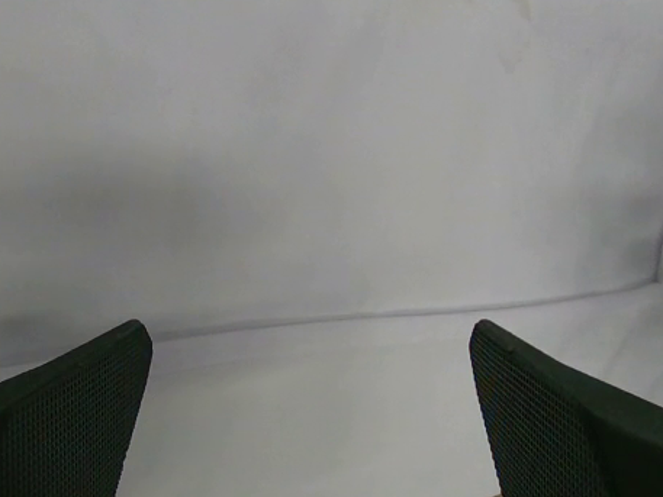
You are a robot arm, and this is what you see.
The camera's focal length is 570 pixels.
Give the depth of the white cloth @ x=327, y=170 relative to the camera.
0.211 meters.

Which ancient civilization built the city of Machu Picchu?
The Inca civilization built Machu Picchu in the 15th century.

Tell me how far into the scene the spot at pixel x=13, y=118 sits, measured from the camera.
0.158 meters.

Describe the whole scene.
Two dark, textured gripper fingers reach in from the lower left and lower right corners. Behind them is a pale grey-white surface that looks like fabric, with a long seam or fold running across it. The upper part has some soft shadows, and no other distinct object stands out.

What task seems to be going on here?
Possibly handling or folding fabric

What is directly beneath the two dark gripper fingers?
A pale, fabric-like surface

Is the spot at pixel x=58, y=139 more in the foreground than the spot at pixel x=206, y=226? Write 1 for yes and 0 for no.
1

